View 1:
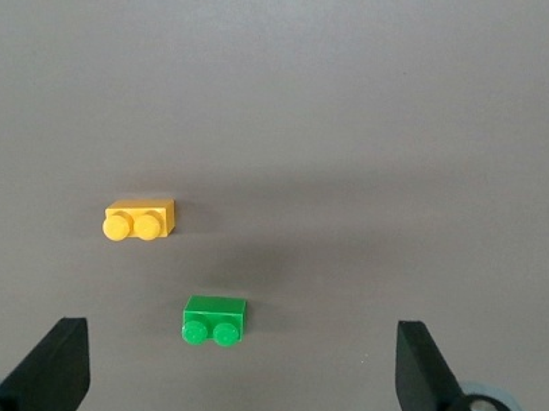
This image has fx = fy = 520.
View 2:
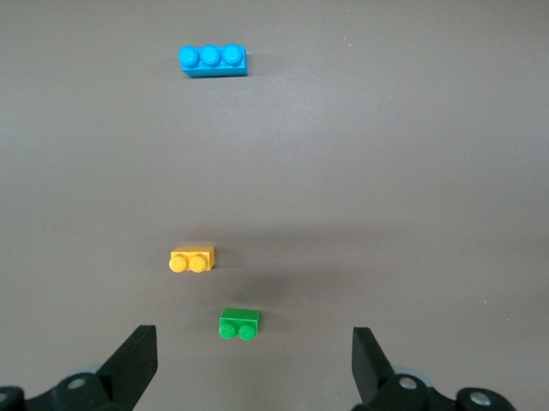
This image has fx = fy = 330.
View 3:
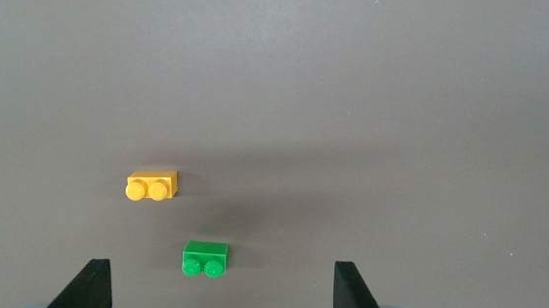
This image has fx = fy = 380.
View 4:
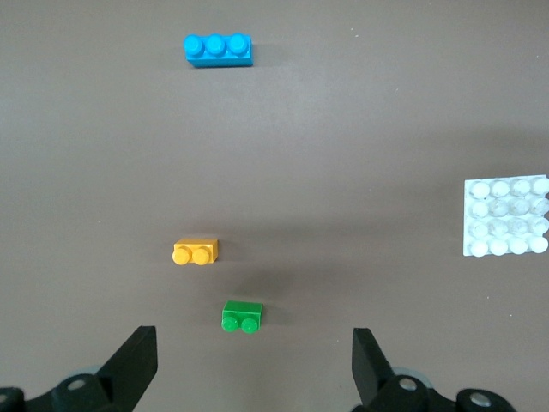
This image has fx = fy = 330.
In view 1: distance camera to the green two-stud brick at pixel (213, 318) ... 21 inches.
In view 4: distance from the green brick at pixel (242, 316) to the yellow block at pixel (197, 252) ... 5 inches.
